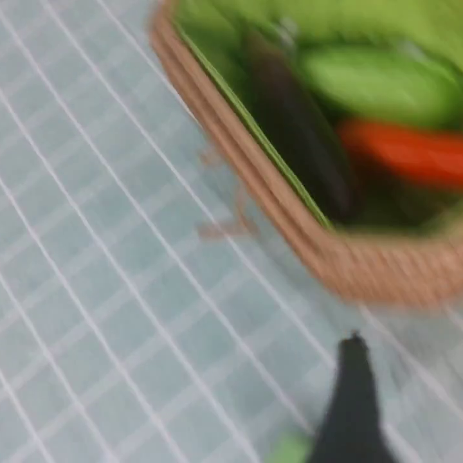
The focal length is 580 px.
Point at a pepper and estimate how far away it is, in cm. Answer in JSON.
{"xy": [447, 161], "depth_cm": 31.6}
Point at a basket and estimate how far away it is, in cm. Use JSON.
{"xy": [396, 271], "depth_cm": 27.1}
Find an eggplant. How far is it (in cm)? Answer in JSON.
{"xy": [290, 119], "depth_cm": 34.5}
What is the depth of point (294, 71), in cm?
37.7
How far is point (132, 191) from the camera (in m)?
0.460
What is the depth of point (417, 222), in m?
0.364
